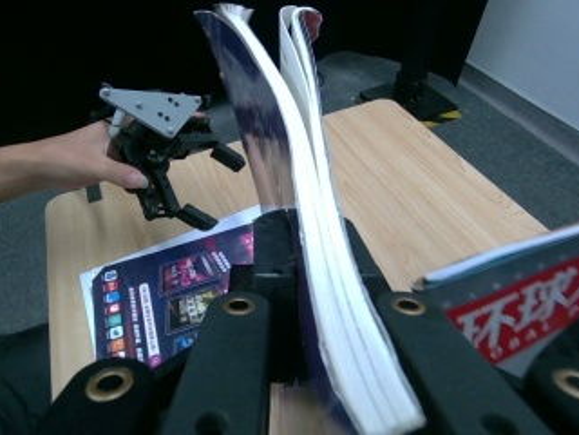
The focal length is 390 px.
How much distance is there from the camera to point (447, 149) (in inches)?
24.32

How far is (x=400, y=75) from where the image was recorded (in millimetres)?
1673

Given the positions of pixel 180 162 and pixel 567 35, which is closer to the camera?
pixel 180 162

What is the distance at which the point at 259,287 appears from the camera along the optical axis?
0.268 ft

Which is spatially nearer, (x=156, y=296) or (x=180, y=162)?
(x=156, y=296)

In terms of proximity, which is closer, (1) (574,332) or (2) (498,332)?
(2) (498,332)

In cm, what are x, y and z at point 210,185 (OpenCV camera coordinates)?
(-11.6, -4.7, 57.3)

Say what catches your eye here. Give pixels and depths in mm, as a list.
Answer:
- stacked magazines (170, 290): 423 mm

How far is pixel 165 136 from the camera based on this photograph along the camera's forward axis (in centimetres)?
34.8

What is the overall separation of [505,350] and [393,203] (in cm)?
37.1

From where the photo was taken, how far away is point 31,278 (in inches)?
47.12

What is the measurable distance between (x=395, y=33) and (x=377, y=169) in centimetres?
139.4

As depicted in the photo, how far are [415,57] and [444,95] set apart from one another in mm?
321

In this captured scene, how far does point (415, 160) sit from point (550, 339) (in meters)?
0.43

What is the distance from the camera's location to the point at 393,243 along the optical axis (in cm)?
49.7

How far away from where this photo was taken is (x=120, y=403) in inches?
2.04

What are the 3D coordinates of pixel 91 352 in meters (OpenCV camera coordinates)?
(-0.212, 0.145, 0.407)

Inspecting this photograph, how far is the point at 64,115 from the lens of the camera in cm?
150.4
